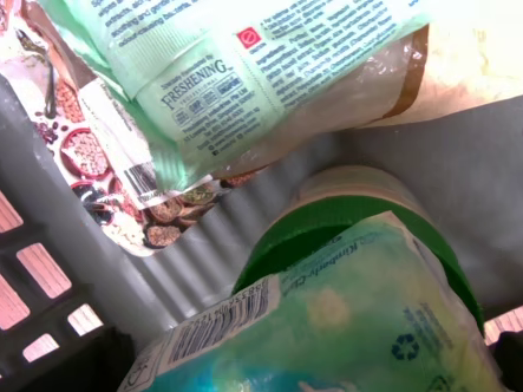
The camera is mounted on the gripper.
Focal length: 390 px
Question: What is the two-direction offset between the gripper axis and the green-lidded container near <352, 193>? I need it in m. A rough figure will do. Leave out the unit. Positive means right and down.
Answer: 0.01, -0.03

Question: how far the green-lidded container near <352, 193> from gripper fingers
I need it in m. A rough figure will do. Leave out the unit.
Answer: 0.05

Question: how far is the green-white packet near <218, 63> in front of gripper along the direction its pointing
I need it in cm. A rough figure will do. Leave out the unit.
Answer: 4

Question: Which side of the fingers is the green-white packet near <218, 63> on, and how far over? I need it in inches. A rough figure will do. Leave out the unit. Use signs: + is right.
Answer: -1

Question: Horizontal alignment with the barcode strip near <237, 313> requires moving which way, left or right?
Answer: left

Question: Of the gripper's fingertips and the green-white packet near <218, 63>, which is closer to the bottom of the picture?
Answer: The gripper's fingertips.

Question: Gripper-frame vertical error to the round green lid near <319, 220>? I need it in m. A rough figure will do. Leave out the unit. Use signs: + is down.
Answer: -0.03

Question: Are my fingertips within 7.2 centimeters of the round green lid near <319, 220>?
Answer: Yes.

